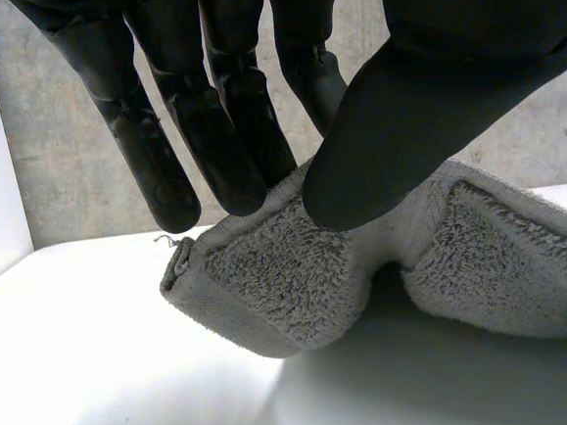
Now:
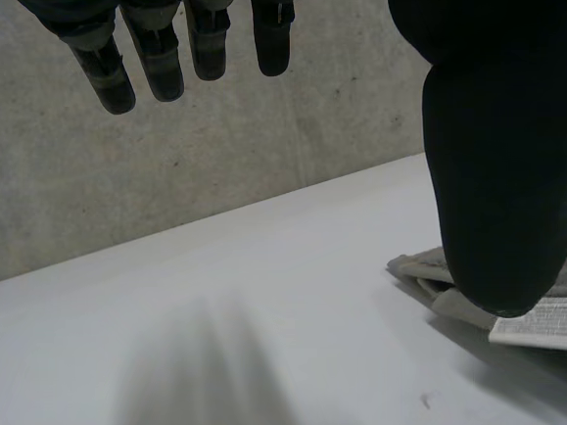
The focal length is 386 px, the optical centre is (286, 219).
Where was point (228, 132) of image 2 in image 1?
[307, 139]
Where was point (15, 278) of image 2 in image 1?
[87, 241]
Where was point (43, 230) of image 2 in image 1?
[120, 201]
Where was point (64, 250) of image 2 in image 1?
[134, 223]
